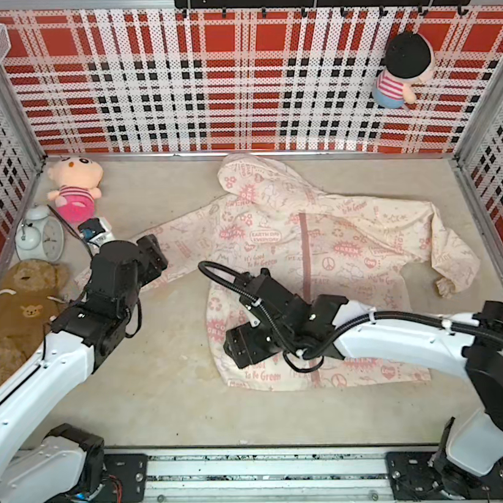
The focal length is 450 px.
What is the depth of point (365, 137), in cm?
125.7
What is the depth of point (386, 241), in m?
1.016
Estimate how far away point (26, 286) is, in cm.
88.5
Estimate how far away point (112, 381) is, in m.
0.858
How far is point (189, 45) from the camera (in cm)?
102.8
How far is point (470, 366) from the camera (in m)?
0.450
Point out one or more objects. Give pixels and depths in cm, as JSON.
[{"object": "black-haired hanging doll", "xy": [410, 54], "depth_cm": 93.9}, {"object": "black hook rail", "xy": [424, 0], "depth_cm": 89.9}]
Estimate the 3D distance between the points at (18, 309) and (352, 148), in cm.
92.7
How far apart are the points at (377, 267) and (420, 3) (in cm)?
55.4
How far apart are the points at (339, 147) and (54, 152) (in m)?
0.811
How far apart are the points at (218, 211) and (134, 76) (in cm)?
38.7
